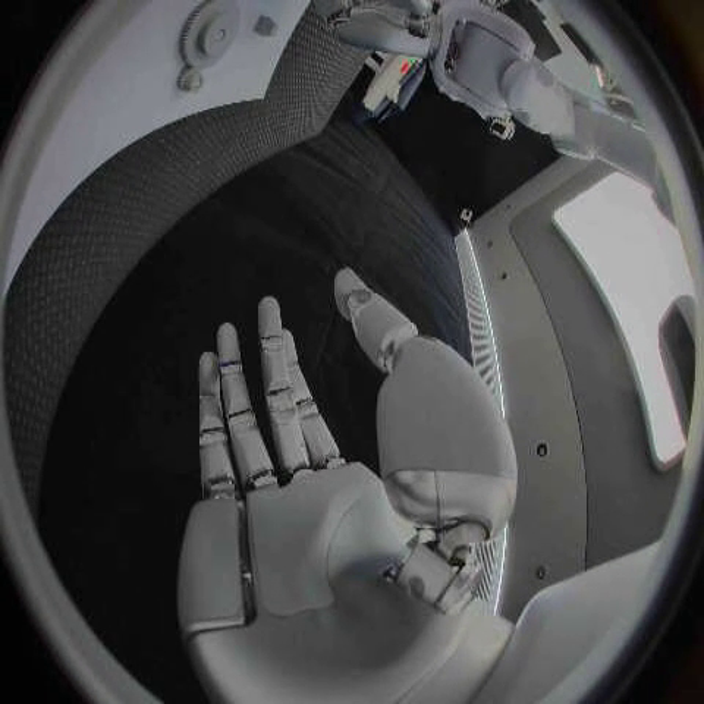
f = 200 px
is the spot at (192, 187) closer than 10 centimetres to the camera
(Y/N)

N

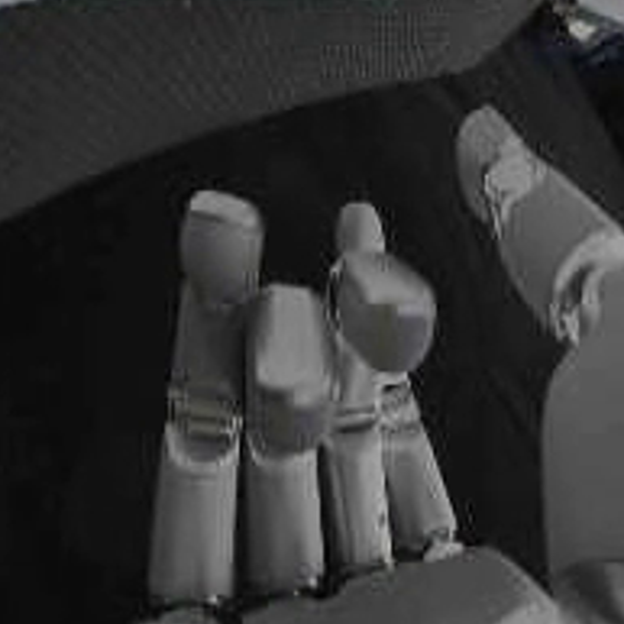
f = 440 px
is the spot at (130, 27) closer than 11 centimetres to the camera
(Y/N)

N

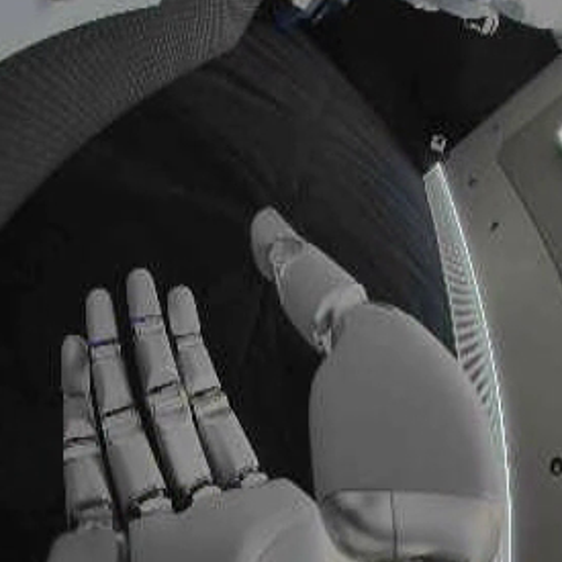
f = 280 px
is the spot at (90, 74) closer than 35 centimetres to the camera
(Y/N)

Y

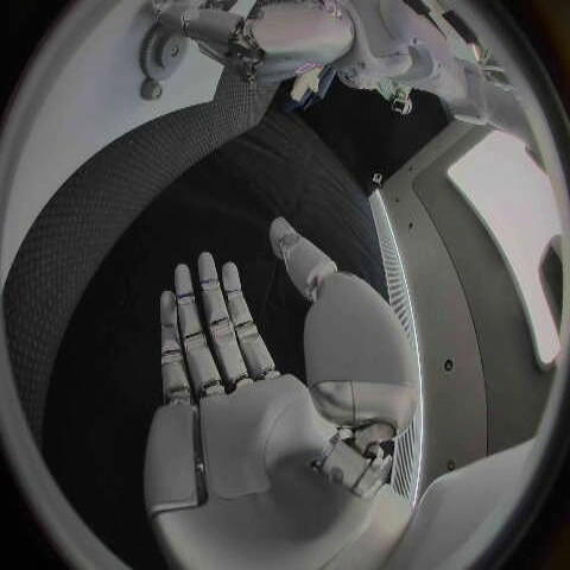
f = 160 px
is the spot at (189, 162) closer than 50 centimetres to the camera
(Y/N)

Y

